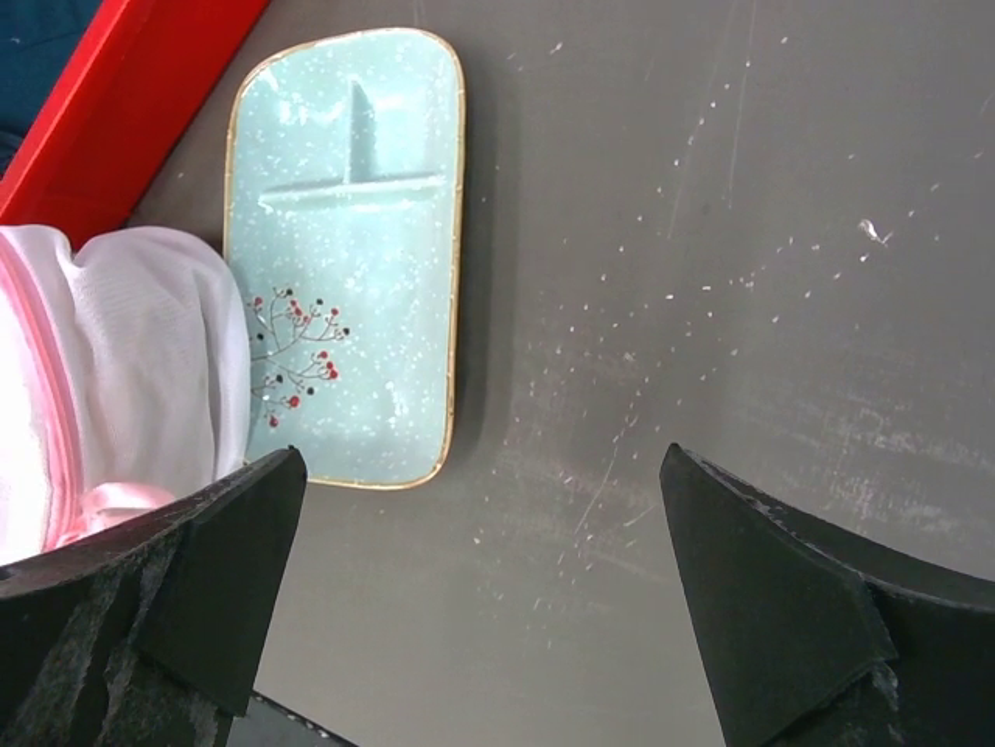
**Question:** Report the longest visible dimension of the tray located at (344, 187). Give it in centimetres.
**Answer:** 21.8 cm.

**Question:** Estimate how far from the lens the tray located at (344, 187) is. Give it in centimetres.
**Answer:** 30.7 cm.

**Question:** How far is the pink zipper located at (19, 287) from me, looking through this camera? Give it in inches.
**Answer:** 9.1 in.

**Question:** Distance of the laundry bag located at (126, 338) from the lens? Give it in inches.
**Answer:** 10.4 in.

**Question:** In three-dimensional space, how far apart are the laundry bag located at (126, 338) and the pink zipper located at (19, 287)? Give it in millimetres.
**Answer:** 43 mm.

